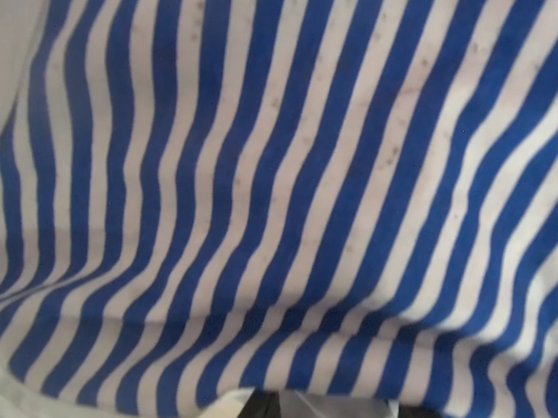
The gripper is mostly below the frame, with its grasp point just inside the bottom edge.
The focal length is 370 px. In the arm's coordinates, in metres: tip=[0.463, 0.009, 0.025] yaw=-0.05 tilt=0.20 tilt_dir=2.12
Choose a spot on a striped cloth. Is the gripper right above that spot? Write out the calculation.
Striped cloth: at (433, 146)
Where the gripper would land: (334, 391)
Error right in the picture ≈ 0.021 m
Error up in the picture ≈ 0.064 m
Picture right, in the arm's axes = (cos(yaw), sin(yaw)) = (cos(-0.05), sin(-0.05)) = (0.999, -0.050)
Picture up, in the arm's axes = (-sin(yaw), cos(yaw)) = (0.050, 0.999)
Move = error right * picture right + error up * picture up = 0.021 * (0.999, -0.050) + 0.064 * (0.050, 0.999) = (0.024, 0.063) m
Goal = tip + move = (0.463, 0.009) + (0.024, 0.063) = (0.487, 0.072) m
Distance to move = sqrt(0.024^2 + 0.063^2) = 0.067 m
Lined up (within 0.02 m)? 0.067 >= 0.02, so no
